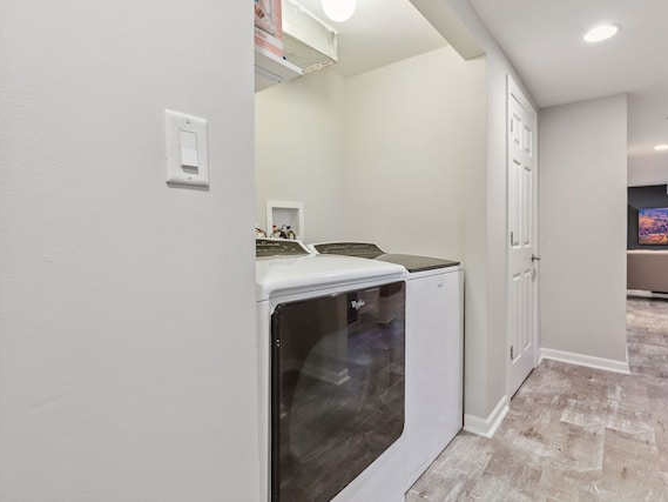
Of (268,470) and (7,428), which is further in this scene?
(268,470)

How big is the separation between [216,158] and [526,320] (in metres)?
2.66

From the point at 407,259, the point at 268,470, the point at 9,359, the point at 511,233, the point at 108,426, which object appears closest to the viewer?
the point at 9,359

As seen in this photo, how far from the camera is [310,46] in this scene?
1.59 m

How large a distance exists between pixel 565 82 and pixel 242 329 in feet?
9.28

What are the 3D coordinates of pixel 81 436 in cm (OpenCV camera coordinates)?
(-37, 27, 55)

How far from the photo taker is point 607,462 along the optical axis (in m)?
1.67

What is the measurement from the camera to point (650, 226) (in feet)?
27.0

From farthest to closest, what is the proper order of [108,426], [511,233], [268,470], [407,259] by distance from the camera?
[511,233] → [407,259] → [268,470] → [108,426]

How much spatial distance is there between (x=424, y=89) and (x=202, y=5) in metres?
1.67

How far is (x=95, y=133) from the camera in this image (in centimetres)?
55

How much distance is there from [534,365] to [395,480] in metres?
2.06

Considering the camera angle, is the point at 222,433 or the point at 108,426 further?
the point at 222,433

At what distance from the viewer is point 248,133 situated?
760mm

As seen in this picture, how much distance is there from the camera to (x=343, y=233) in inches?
97.7

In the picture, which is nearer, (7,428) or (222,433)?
(7,428)

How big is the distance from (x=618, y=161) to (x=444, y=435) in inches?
95.6

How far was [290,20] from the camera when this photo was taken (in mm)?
1473

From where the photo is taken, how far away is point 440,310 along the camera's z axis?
1.71 metres

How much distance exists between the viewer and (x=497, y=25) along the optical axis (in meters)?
1.81

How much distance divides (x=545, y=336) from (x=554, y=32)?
2.35m

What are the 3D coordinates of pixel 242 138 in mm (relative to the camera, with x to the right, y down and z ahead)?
(-185, -229, 747)

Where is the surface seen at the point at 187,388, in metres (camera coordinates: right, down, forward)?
(-0.27, 0.25, 0.67)
